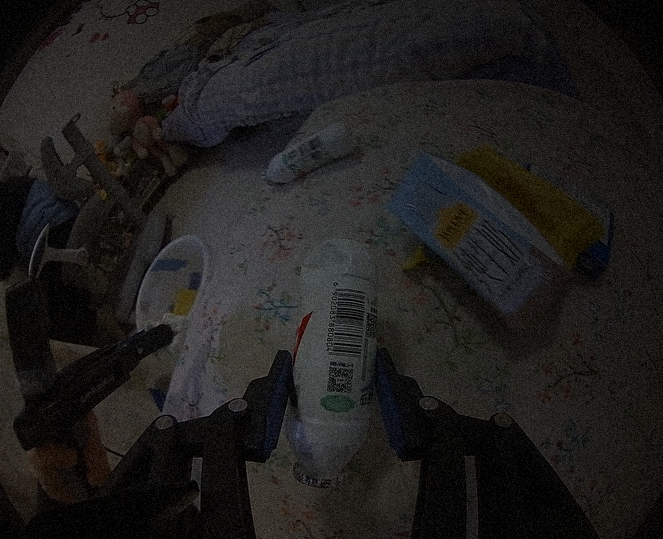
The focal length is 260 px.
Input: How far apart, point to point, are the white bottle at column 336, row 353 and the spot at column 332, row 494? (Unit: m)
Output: 0.12 m
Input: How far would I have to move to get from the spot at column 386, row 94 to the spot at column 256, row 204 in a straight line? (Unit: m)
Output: 0.23 m
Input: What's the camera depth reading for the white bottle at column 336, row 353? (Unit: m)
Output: 0.10 m
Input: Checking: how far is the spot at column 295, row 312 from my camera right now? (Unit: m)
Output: 0.20 m
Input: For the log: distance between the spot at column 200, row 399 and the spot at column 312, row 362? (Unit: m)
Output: 0.18 m
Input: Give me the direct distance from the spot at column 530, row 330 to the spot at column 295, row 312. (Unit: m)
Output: 0.18 m
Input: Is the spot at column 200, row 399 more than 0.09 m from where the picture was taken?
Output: yes
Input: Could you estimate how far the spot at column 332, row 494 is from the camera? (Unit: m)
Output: 0.14 m
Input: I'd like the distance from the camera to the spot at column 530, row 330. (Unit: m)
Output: 0.13 m
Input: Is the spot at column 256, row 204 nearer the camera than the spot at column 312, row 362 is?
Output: no
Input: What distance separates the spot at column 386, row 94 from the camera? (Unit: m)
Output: 0.27 m
